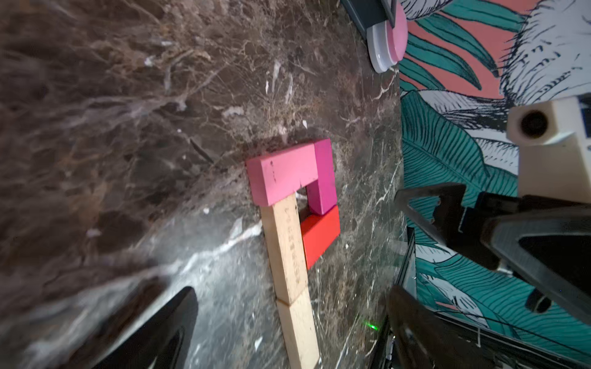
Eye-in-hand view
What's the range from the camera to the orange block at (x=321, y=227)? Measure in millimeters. 181 millimeters
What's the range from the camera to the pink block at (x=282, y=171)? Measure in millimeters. 141 millimeters
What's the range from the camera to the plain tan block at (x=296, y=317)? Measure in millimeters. 160 millimeters
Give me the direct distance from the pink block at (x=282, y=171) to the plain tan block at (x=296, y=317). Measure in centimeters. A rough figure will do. 11 centimeters
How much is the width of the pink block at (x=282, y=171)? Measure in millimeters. 29 millimeters
